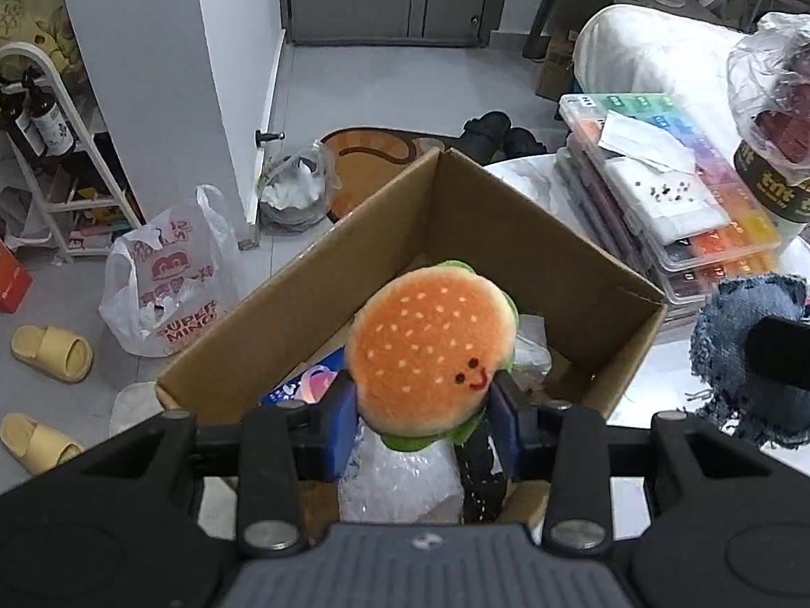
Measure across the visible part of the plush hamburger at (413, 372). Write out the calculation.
Real span ≈ 5.7 cm
Opposite edges: (377, 433), (475, 272)
Span in pixels = √((475 − 377)² + (433 − 272)²) = 188 px
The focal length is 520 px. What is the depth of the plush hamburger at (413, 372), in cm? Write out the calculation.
Depth = focal length × real span ÷ span in pixels = 520 × 5.7 ÷ 188 = 15.8 cm
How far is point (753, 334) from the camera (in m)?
0.138
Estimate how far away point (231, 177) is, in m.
1.040
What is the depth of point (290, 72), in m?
1.661
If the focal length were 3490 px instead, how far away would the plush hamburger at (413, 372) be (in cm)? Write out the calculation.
Depth = focal length × real span ÷ span in pixels = 3490 × 5.7 ÷ 188 = 105.8 cm
